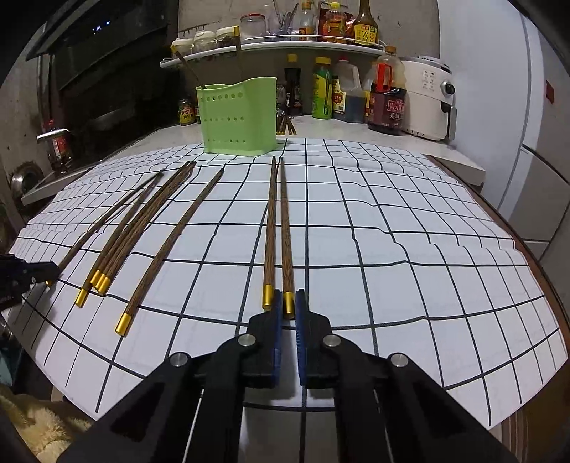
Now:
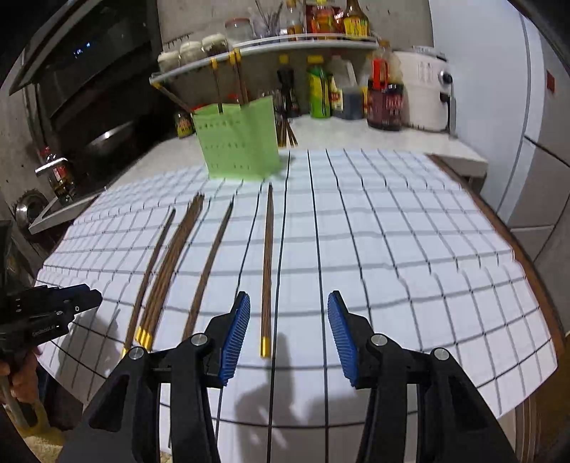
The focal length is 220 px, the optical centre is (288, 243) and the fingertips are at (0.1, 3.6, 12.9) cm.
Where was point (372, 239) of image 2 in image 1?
[366, 206]
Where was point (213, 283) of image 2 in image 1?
[187, 233]
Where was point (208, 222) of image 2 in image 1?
[194, 184]
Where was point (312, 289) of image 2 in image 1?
[297, 244]
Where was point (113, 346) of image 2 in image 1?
[70, 291]
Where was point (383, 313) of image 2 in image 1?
[379, 272]
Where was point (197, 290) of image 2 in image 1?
[169, 237]
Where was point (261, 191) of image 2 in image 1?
[254, 162]
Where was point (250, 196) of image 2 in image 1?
[242, 164]
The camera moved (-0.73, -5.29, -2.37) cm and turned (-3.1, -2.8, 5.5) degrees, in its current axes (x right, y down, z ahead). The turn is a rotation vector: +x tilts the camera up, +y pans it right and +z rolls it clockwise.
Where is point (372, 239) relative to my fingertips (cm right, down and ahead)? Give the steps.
Match in image 1: (366, 206)
Lens distortion: small
With the camera's turn undone = (366, 206) rotated by (3.1, 2.8, -5.5) degrees = (375, 185)
Parallax in y = 185 - 239 = -54 px
Pixels from centre = 185 - 243 = -58 px
Depth = (focal length * move down - pixels from centre * move ahead) / parallax = (220 * (-5.29) - (-58) * (-2.37)) / (-54) = (-1163.8 - 137.46) / (-54) = -1301.26 / (-54) = 24.1 cm
Right of the camera ≈ 9.8 cm
Down from the camera ≈ -0.4 cm
From the fingertips = (right, down, depth) - fingertips = (9.8, -0.4, 24.1) - (0.1, 3.6, 12.9) = (9.7, -4.0, 11.2) cm
If I closed now, would that point be between the fingertips? no
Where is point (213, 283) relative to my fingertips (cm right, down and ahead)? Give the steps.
Match in image 1: (187, 233)
Lens distortion: small
With the camera's turn undone = (187, 233) rotated by (3.1, 2.8, -5.5) degrees = (198, 230)
Parallax in y = 230 - 283 = -53 px
Pixels from centre = 230 - 243 = -13 px
Depth = (focal length * move down - pixels from centre * move ahead) / parallax = (220 * (-5.29) - (-13) * (-2.37)) / (-53) = (-1163.8 - 30.81) / (-53) = -1194.61 / (-53) = 22.5 cm
Right of the camera ≈ -8.1 cm
Down from the camera ≈ 4.4 cm
From the fingertips = (right, down, depth) - fingertips = (-8.1, 4.4, 22.5) - (0.1, 3.6, 12.9) = (-8.2, 0.8, 9.6) cm
If I closed now, would that point be between the fingertips? no
